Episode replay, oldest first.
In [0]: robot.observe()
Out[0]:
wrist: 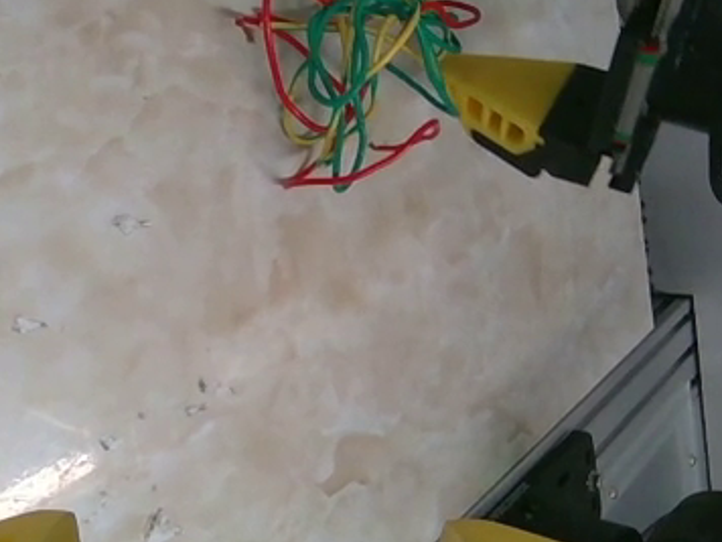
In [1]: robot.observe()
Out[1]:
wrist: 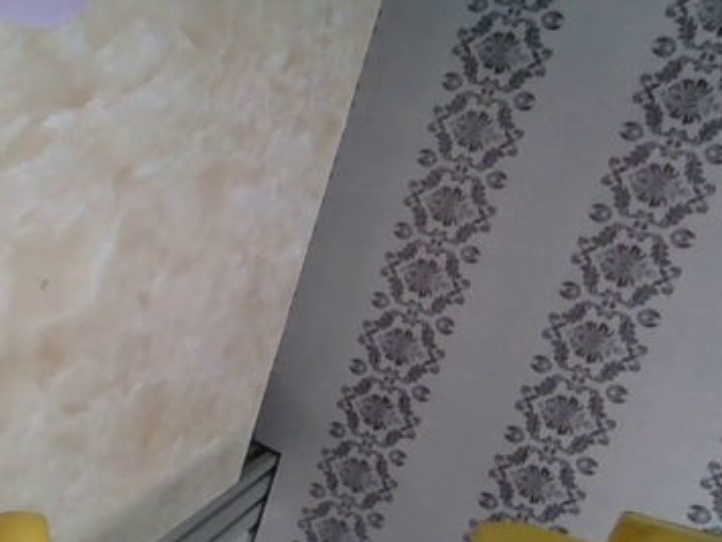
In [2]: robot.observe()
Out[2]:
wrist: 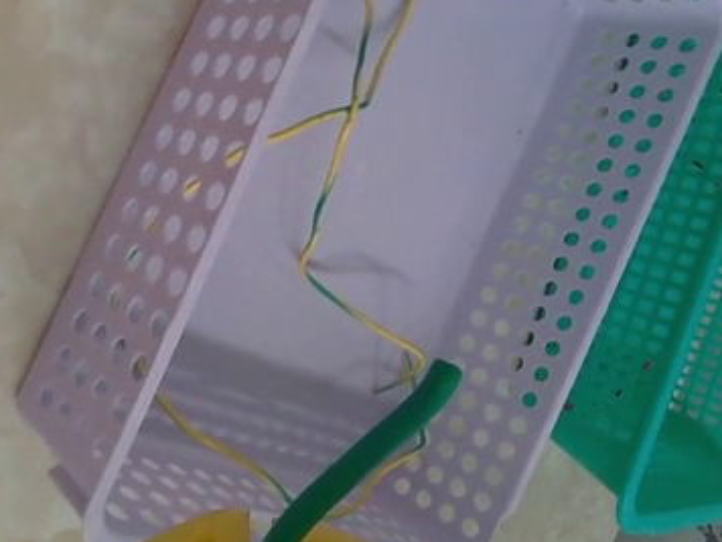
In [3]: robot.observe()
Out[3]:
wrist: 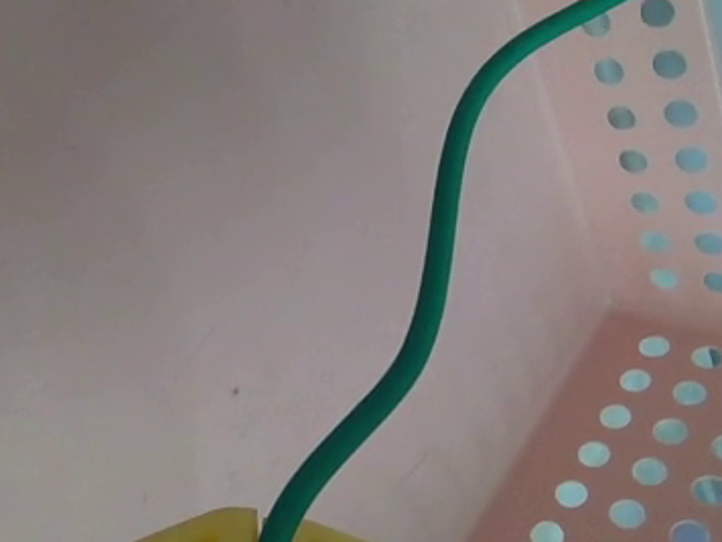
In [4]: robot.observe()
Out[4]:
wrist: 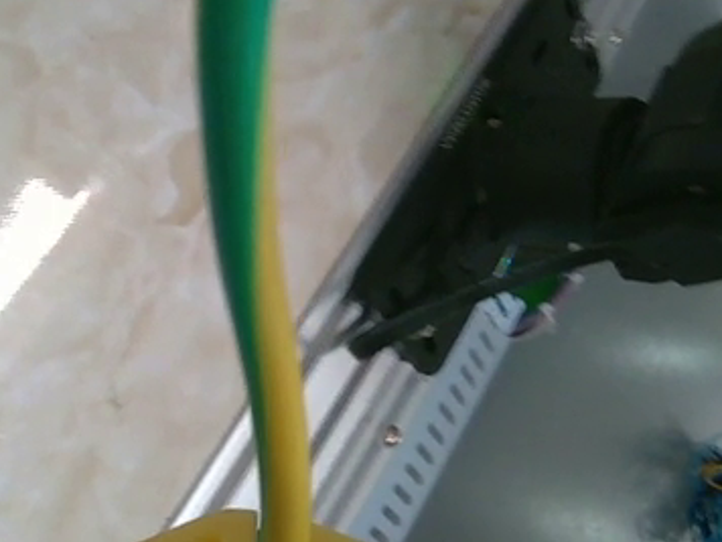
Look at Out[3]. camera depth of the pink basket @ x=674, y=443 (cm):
24.1
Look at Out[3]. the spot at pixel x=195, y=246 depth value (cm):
15.3
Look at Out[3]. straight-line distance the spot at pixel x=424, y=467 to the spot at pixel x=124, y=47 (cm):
13.3
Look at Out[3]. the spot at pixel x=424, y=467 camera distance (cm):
21.5
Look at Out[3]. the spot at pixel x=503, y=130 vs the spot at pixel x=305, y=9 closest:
spot at pixel x=305, y=9
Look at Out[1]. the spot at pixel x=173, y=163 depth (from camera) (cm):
37.5
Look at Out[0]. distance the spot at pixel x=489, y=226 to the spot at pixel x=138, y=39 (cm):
24.6
